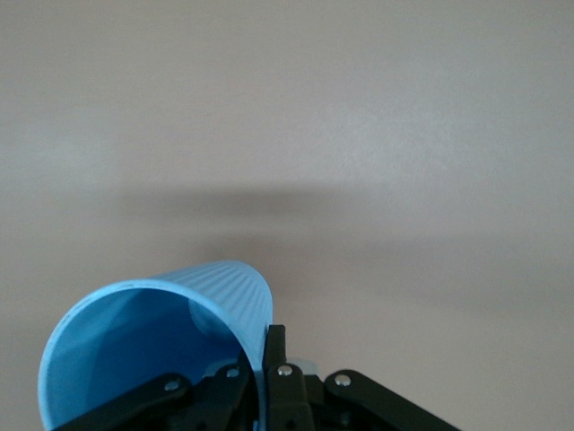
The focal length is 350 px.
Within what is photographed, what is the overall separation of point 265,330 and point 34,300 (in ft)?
1.179

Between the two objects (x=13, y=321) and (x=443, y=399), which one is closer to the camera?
(x=443, y=399)

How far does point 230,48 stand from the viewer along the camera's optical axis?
330mm

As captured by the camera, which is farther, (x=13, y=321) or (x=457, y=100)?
(x=13, y=321)

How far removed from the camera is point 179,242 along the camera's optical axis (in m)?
0.362

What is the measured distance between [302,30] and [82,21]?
219mm

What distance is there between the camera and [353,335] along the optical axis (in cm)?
35.8

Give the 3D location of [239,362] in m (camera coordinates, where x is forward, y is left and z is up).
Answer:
(0.127, 0.018, -0.054)

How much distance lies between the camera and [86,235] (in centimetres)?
37.1

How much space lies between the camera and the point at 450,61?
0.314m

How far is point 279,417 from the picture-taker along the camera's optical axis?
0.087 metres

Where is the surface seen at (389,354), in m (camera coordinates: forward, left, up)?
(0.358, -0.104, -0.142)

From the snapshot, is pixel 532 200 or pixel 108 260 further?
pixel 108 260

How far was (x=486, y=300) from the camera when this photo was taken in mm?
341

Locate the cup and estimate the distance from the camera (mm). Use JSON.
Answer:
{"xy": [171, 332], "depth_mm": 199}

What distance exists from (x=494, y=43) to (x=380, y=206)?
17.6 centimetres

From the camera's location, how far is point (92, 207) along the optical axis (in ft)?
1.199

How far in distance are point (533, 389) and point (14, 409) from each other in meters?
0.578
